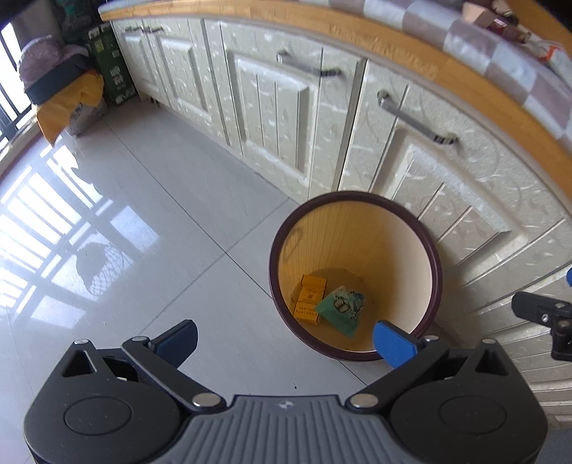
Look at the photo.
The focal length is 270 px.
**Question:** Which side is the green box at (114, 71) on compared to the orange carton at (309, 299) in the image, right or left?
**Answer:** Left

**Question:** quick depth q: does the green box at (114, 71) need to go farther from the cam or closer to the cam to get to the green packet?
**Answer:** Closer

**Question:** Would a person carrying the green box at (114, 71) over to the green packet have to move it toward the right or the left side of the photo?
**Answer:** Right

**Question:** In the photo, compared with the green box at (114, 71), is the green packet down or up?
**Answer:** Down

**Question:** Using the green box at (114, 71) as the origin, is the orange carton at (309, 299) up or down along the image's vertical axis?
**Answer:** Down

